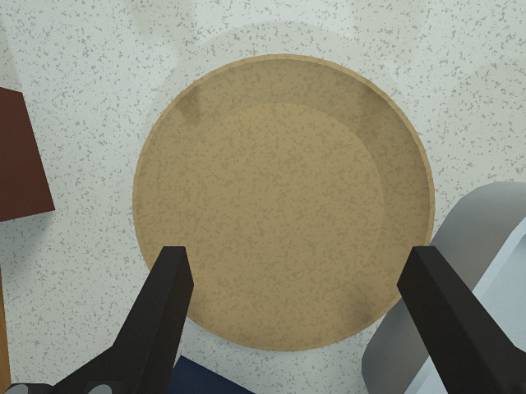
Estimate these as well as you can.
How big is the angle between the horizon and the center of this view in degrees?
81°
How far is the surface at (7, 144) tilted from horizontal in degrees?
90°
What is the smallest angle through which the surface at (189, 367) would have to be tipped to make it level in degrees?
90°
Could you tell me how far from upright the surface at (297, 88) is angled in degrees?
61°
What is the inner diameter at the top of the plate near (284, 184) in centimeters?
13.1 centimeters
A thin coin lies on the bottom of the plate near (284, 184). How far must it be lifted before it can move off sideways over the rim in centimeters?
1.0 centimeters
